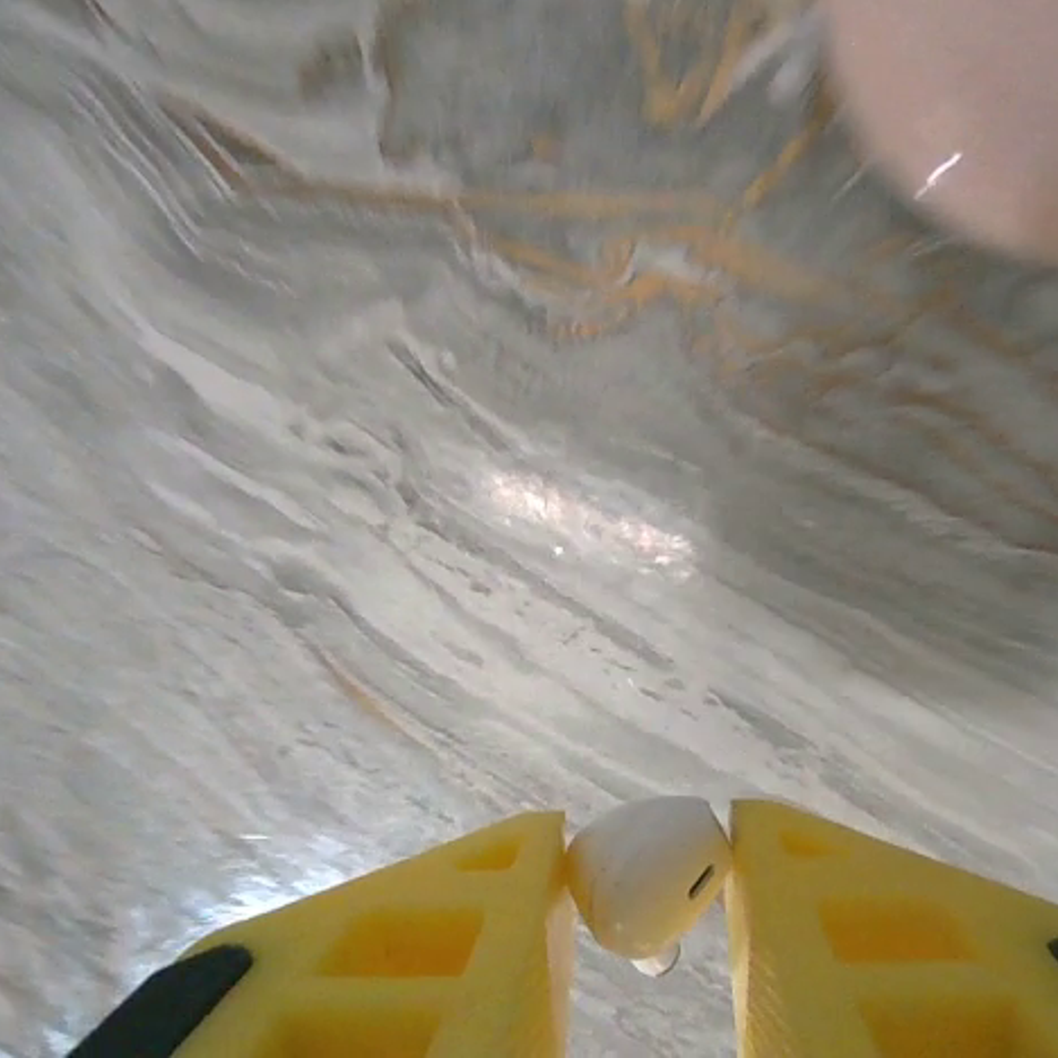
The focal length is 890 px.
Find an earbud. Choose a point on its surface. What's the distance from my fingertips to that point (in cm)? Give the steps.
Where the fingertips would meet: at (650, 850), depth ≈ 9.3 cm
Earbud: at (649, 864), depth ≈ 8.4 cm
Forward = object depth − fingertip depth = 8.4 − 9.3 = -0.9 cm
Right of the fingertips ≈ 0.0 cm
Down from the fingertips ≈ -0.2 cm
Distance = √(forward² + right² + down²) = √((-0.9)² + 0.0² + (-0.2)²) = 0.9 cm
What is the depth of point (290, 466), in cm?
12.8
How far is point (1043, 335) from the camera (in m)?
0.086
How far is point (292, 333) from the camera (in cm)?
11.8
